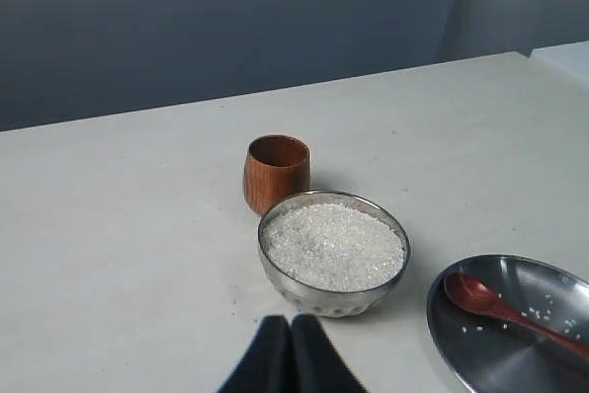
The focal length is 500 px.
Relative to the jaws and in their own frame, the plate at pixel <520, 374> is 203 millimetres to the right, 205 millimetres down and 260 millimetres forward.
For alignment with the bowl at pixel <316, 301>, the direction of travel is right.
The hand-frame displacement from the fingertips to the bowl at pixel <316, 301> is 26 millimetres to the right, 138 millimetres down and 266 millimetres forward.
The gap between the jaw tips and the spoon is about 408 millimetres.
